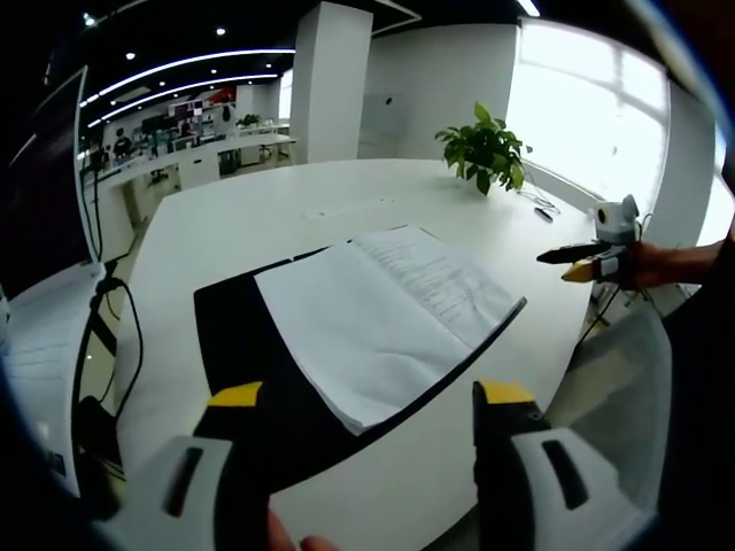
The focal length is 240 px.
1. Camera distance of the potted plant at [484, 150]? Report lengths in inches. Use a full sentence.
Looking through the camera, the potted plant at [484, 150] is about 30.5 in away.
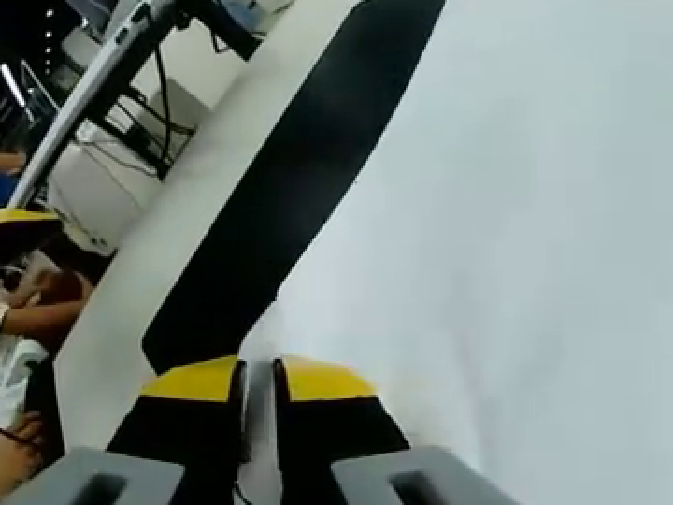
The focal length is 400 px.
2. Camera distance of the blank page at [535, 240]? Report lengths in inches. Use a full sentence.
Looking through the camera, the blank page at [535, 240] is about 4.3 in away.
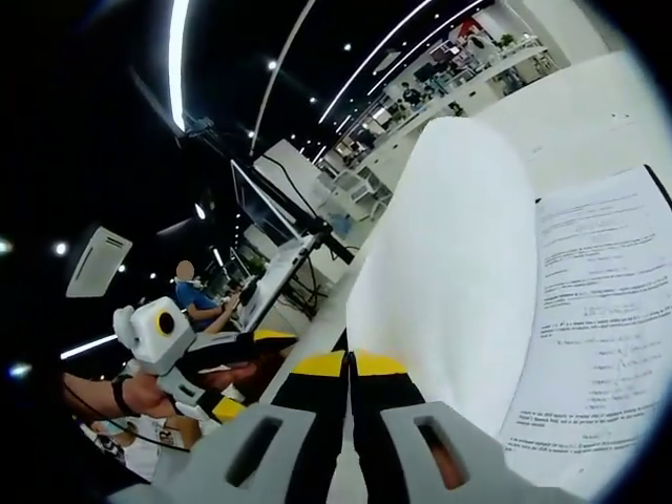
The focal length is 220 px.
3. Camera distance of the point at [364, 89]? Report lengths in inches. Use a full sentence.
Looking through the camera, the point at [364, 89] is about 174.5 in away.
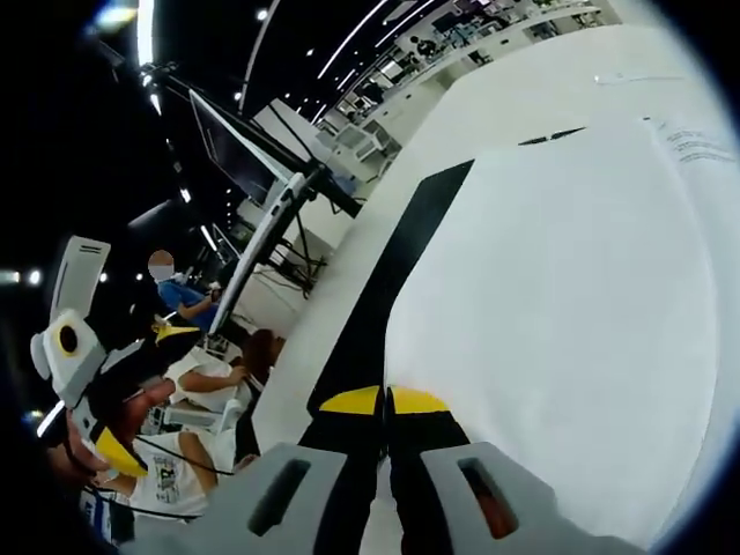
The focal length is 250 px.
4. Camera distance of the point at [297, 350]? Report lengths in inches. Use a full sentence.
Looking through the camera, the point at [297, 350] is about 12.4 in away.
